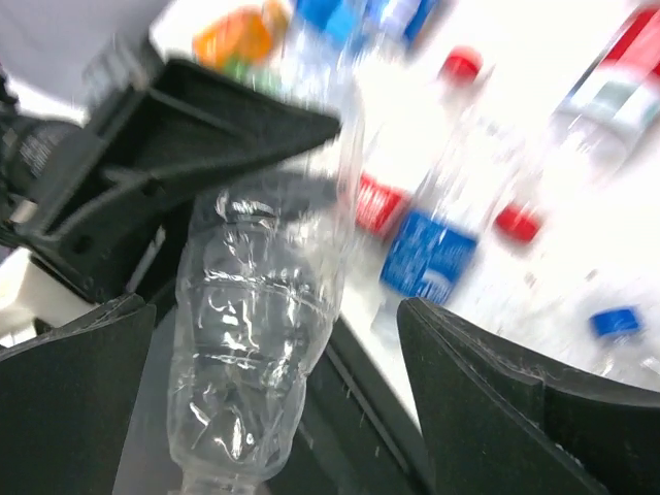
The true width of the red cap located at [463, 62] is 3 centimeters.
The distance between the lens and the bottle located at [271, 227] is 21 centimeters.
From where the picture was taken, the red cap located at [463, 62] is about 40 centimeters away.
